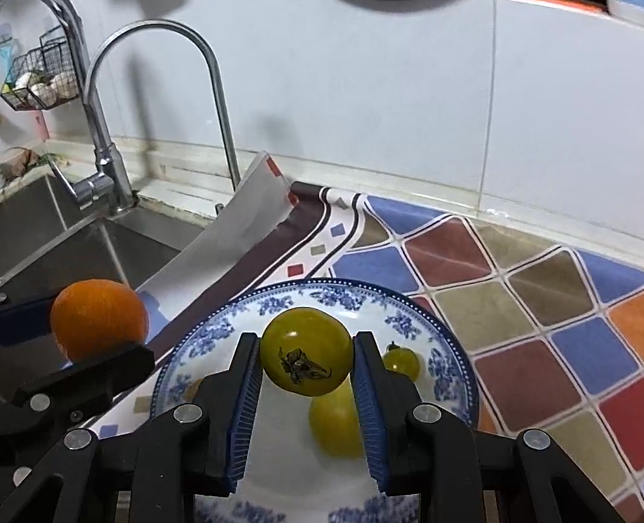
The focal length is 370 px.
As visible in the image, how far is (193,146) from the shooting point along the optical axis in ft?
1.663

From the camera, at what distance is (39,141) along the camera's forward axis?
788 millimetres

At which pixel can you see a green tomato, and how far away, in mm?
(305, 350), 111 mm

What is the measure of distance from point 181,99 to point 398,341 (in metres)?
0.428

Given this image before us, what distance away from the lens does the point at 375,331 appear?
28.4 cm

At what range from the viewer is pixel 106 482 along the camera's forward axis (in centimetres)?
6.1

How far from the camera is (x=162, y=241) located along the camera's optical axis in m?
0.450

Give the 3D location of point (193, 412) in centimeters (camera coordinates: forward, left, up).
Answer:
(8.0, 3.0, -3.6)

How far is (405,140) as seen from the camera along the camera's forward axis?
344 mm

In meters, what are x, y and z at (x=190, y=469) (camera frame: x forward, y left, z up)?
(0.066, 0.027, -0.044)

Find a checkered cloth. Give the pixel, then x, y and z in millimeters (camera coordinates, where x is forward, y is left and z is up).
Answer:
(573, 310), at (282, -228, -47)

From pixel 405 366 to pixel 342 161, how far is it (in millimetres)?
242

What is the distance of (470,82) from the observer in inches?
10.94

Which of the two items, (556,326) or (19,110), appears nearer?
(556,326)

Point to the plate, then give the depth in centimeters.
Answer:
[446,359], 24.9 centimeters

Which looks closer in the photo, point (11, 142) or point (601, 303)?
point (601, 303)

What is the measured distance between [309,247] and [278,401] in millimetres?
181

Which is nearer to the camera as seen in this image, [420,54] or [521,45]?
[521,45]

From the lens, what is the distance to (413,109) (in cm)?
32.1

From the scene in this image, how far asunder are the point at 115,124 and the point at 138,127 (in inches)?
3.33
